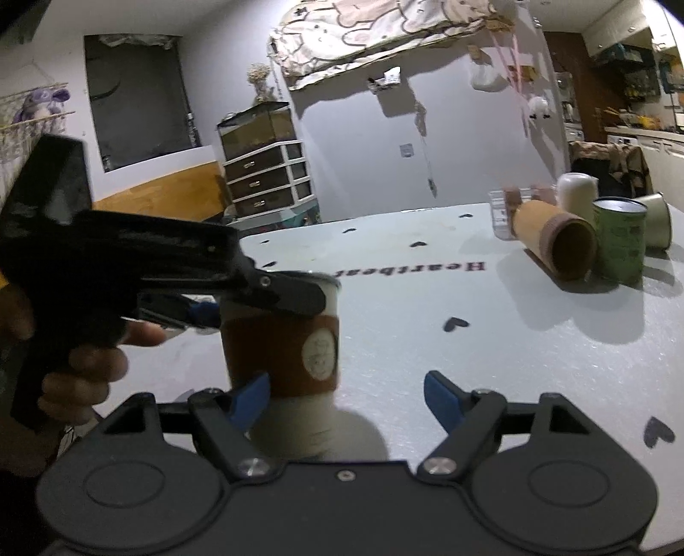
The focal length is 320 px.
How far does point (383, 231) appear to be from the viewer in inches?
24.66

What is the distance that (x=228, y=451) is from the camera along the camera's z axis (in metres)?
0.06

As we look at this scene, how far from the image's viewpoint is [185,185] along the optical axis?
137.1cm

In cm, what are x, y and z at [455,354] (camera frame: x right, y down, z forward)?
(8.8, 4.8, 25.1)

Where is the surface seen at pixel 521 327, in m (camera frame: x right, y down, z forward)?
(0.154, 0.027, 0.255)

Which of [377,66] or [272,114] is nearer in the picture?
[377,66]

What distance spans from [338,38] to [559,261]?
1280 mm

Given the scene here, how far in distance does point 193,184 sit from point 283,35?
865mm

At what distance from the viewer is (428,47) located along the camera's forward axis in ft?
3.06

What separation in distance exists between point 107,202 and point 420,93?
1349mm

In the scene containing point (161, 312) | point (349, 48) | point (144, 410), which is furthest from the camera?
point (349, 48)

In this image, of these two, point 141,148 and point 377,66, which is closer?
point 377,66

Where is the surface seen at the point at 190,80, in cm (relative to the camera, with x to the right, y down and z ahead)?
(-91.0, -123.7, 133.1)

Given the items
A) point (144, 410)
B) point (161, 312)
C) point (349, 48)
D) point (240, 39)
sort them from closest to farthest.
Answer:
point (144, 410) → point (161, 312) → point (349, 48) → point (240, 39)

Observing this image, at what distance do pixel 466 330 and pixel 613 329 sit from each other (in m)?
0.14

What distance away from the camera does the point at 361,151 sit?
50.32 inches

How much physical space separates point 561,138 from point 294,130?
3.792 ft

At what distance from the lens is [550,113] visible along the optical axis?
0.88 metres

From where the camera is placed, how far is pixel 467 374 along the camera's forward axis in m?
0.23

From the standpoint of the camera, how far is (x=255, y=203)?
1.33m

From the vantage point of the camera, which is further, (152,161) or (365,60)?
(152,161)

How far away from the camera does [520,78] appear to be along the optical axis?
0.86 metres

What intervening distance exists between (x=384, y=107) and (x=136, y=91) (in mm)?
1259
